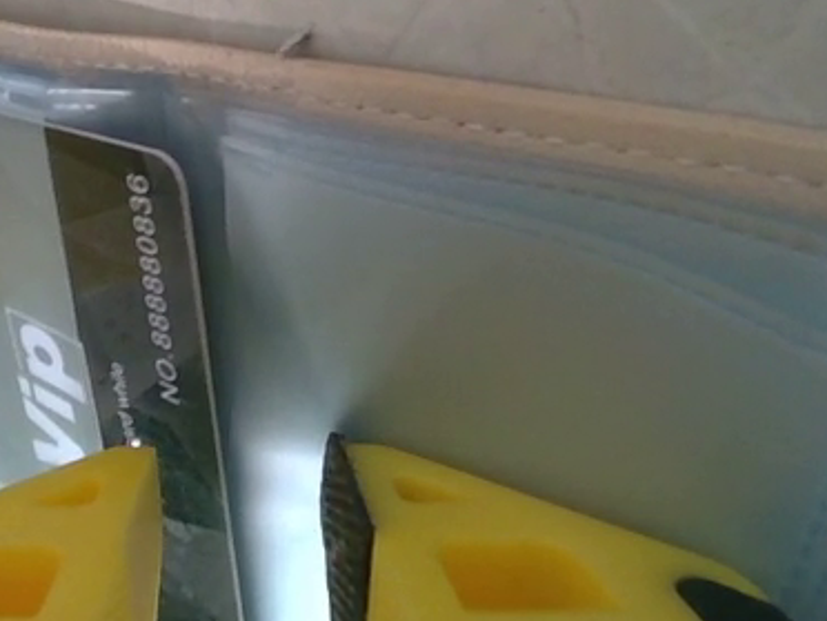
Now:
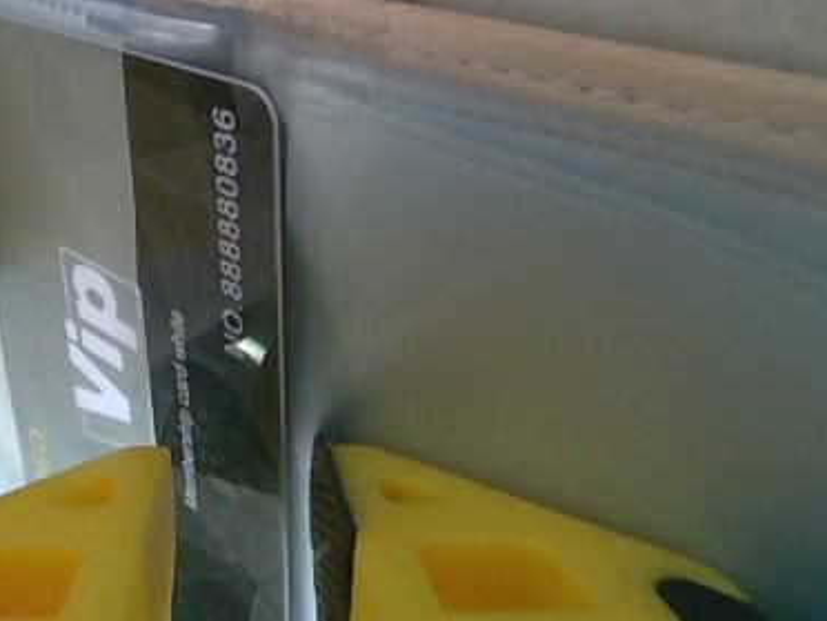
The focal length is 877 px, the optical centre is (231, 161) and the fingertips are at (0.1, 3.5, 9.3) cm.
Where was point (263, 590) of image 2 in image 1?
out of view
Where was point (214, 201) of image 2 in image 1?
[137, 259]
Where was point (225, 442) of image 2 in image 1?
[172, 483]
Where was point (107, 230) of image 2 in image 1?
[47, 290]
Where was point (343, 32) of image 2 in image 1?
[254, 88]
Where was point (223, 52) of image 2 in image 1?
[148, 112]
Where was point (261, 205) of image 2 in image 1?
[178, 260]
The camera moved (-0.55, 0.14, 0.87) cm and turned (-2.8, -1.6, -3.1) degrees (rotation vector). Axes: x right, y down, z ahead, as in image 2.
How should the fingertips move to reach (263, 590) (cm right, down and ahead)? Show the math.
Same point in image 1: out of view, so can't triangulate
Depth by eye ≈ 10.4 cm
Right of the camera = (x − centre x) × depth / focal length = (263 − 231) × 10.4 / 877 = 0.4 cm
Down from the camera = (y − centre y) × depth / focal length = (590 − 161) × 10.4 / 877 = 5.1 cm
From the fingertips = (right, down, depth) − fingertips = (0.4, 5.1, 10.4) − (0.1, 3.5, 9.3) = (0.3, 1.6, 1.1) cm
Between the fingers? no
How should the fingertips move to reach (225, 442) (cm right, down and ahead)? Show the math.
Same point in image 1: (172, 483)
Lens distortion: small
Corrected for the turn = (172, 483) rotated by (2.8, 1.6, 3.1) degrees = (181, 432)
Disparity in x = 181 − 225 = -44 px
Pixels from centre = 181 − 231 = -50 px
Depth = (focal length × move right − pixels from centre × move ahead) / disparity = (877 × (-0.55) − (-50) × 0.87) / (-44) = (-482.35 − (-43.5)) / (-44) = -438.85 / (-44) = 10.0 cm
Right of the camera = (x − centre x) × depth / focal length = (225 − 231) × 10.0 / 877 = -0.1 cm
Down from the camera = (y − centre y) × depth / focal length = (442 − 161) × 10.0 / 877 = 3.2 cm
From the fingertips = (right, down, depth) − fingertips = (-0.1, 3.2, 10.0) − (0.1, 3.5, 9.3) = (-0.2, -0.3, 0.7) cm
Between the fingers? maybe
